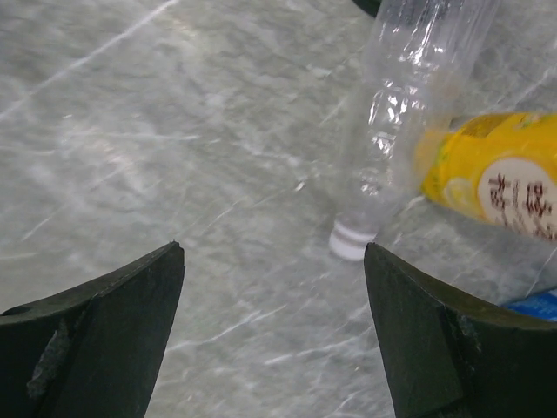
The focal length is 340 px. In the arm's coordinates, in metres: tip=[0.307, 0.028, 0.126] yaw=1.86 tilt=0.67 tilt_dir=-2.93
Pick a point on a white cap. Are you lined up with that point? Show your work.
White cap: pixel (346, 243)
Spot straight below the gripper: (270, 199)
Gap right in the image ≈ 0.053 m
Gap up in the image ≈ -0.026 m
Image right, in the arm's axes = (cos(yaw), sin(yaw)) = (cos(1.86), sin(1.86)) = (-0.285, 0.958)
Image up, in the arm's axes = (-sin(yaw), cos(yaw)) = (-0.958, -0.285)
Move = gap right * image right + gap up * image up = 0.053 * (-0.285, 0.958) + (-0.026) * (-0.958, -0.285) = (0.010, 0.058) m
Goal = tip + move = (0.307, 0.028) + (0.010, 0.058) = (0.317, 0.086) m
Distance to move = sqrt(0.010^2 + 0.058^2) = 0.059 m
Lined up (within 0.02 m)? 0.059 >= 0.02, so no
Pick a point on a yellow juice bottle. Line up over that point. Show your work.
Yellow juice bottle: pixel (492, 171)
Spot straight below the gripper: (270, 199)
Gap right in the image ≈ 0.110 m
Gap up in the image ≈ 0.031 m
Image right, in the arm's axes = (cos(yaw), sin(yaw)) = (cos(1.86), sin(1.86)) = (-0.285, 0.958)
Image up, in the arm's axes = (-sin(yaw), cos(yaw)) = (-0.958, -0.285)
Move = gap right * image right + gap up * image up = 0.110 * (-0.285, 0.958) + 0.031 * (-0.958, -0.285) = (-0.061, 0.097) m
Goal = tip + move = (0.307, 0.028) + (-0.061, 0.097) = (0.246, 0.125) m
Distance to move = sqrt((-0.061)^2 + 0.097^2) = 0.115 m
Lined up to begin with (within 0.02 m)? 0.115 >= 0.02, so no
